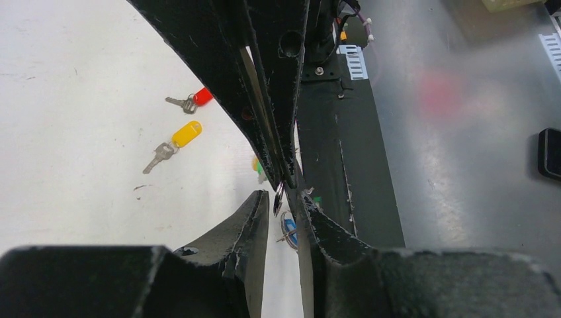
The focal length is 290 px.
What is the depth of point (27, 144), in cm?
39.3
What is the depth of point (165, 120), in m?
0.415
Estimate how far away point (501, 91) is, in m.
0.468
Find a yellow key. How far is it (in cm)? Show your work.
Location: (192, 129)
Edges: (173, 144), (200, 123)
Size in the image = sqrt((200 - 173)**2 + (144 - 123)**2) = 34 px
Actual size ~ 4.6 cm
Distance from the camera = focal length * actual size / size in the image = 290 * 4.6 / 34 = 39.2 cm
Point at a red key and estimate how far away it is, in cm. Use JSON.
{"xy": [199, 96], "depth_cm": 42.1}
